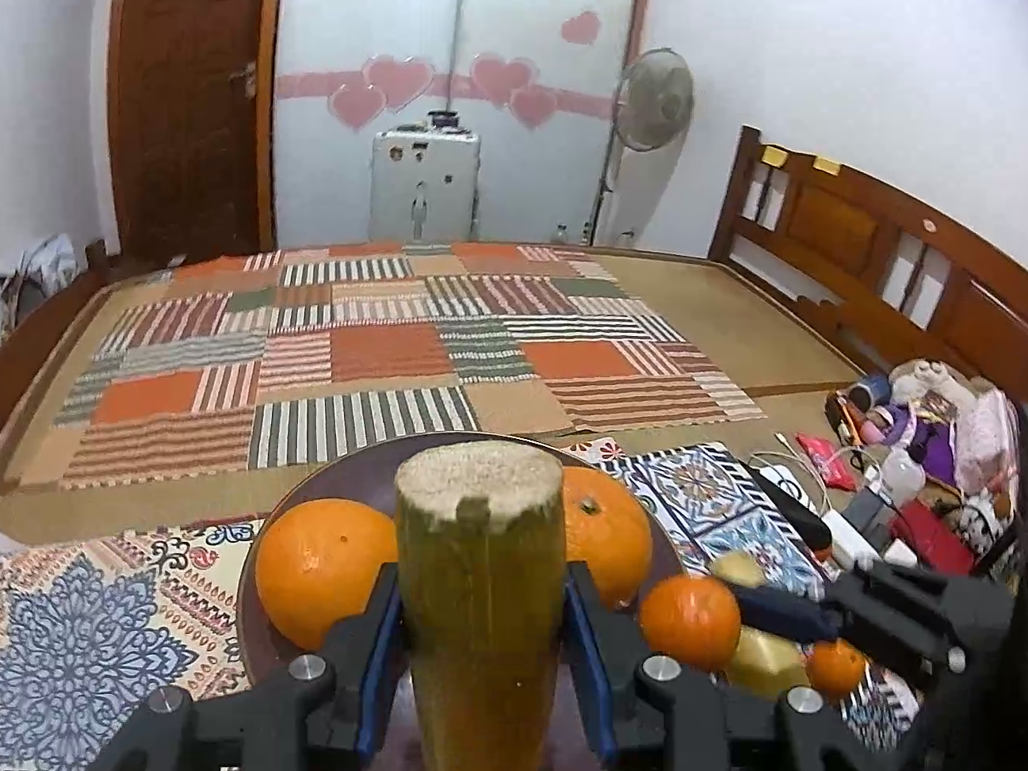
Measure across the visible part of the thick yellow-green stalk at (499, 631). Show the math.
Physical size ≈ 3.2 cm
Endpoints: (410, 634), (560, 629)
Size in the image = √((560 − 410)² + (634 − 629)²) = 150 px
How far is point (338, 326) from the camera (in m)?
0.79
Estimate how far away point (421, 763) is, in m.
0.15
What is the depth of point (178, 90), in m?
1.51
